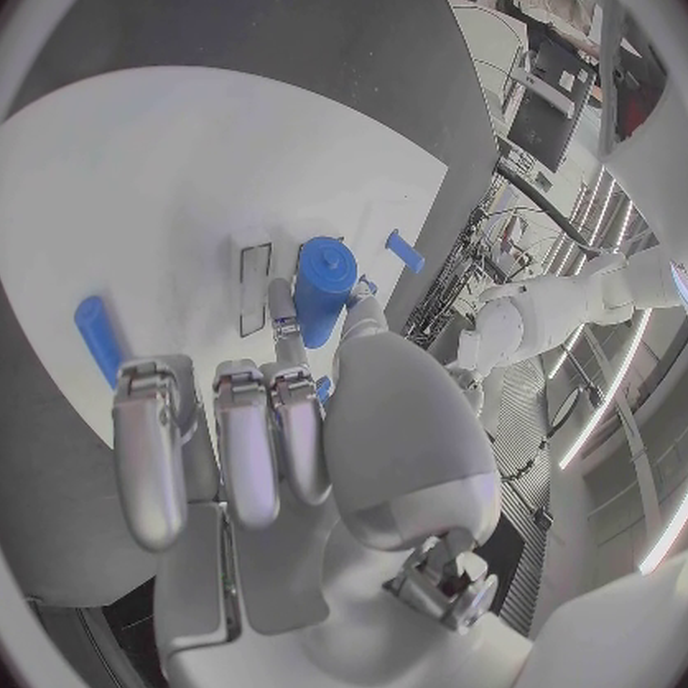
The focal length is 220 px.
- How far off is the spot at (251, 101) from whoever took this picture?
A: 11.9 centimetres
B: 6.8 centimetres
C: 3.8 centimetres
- B: 6.8 centimetres
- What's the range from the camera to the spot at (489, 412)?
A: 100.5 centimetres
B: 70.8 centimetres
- B: 70.8 centimetres
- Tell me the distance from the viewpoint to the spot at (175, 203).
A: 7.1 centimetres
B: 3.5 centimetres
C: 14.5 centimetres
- A: 7.1 centimetres
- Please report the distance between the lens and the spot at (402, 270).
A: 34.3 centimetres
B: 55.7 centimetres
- A: 34.3 centimetres
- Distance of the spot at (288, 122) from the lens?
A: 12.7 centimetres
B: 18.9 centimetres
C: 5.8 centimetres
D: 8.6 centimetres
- D: 8.6 centimetres
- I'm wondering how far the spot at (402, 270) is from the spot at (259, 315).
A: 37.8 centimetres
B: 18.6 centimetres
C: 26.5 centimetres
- C: 26.5 centimetres
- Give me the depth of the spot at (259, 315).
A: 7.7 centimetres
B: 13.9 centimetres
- B: 13.9 centimetres
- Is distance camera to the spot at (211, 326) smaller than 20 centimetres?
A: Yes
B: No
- A: Yes
